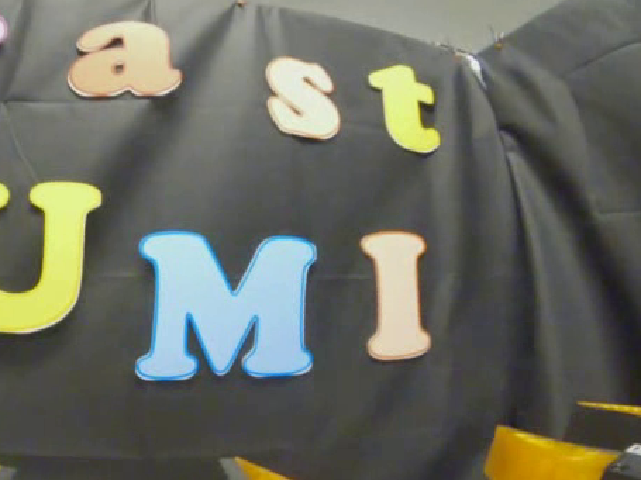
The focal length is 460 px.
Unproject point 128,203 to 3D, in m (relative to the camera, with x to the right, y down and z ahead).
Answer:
(-0.302, -0.070, 0.668)

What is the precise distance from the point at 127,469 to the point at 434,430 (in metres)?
0.594

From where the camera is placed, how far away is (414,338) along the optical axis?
84.6 cm

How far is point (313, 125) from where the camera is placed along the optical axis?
0.844 m

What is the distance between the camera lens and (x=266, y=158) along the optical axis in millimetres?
784

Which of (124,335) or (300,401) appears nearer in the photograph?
(124,335)

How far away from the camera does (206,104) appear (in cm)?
75.6

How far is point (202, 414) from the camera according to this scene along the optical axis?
657mm

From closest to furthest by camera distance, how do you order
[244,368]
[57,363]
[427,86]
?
[57,363] → [244,368] → [427,86]

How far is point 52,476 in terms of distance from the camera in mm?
525

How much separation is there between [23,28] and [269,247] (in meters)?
0.659

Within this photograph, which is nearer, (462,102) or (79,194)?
(79,194)

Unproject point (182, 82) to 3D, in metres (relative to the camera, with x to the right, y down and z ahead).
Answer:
(-0.223, -0.328, 0.746)

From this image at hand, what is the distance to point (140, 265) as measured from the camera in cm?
65.4

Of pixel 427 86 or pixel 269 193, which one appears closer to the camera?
pixel 269 193

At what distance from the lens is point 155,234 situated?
26.70 inches

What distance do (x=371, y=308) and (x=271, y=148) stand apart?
0.365m

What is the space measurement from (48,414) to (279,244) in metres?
0.493

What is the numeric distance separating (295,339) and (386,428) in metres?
0.280

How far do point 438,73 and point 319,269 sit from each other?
64.6 centimetres

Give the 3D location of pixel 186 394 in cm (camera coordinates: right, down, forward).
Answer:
(-19.8, 28.0, 65.1)

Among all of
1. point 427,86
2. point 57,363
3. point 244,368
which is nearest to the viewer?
point 57,363

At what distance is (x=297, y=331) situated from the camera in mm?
751
